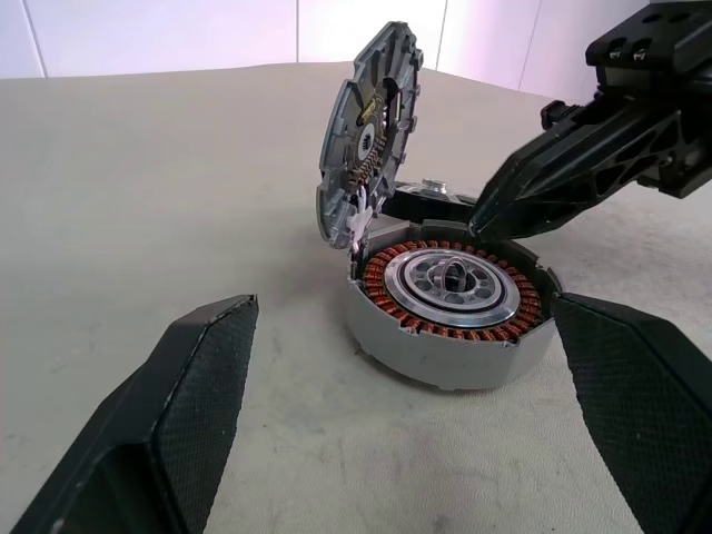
how far between point (545,270) and the motor housing @ (451,306)
Give it in centimeters. About 4.6 centimetres apart.
Work out how far the motor housing @ (451,306) is from the camera's viewpoint. Give it in centimeters. Maybe 15.7 centimetres.
Say the depth of point (605,86). Give it in centimeters. The depth is 16.0 centimetres.
Check if point (366,391) is closer to camera than point (595,235). yes
Order point (522,416) and point (545,270) by distance to the camera: which is closest? Closer: point (522,416)
When you look at this picture and think about how far things are from the camera, which would you say is nearer, point (402,433) or point (533,376)? The closer one is point (402,433).
I need the actual distance from point (402,433) to point (595,235), not the on-screen one. Give it in centimeters. I'd say 19.5 centimetres.
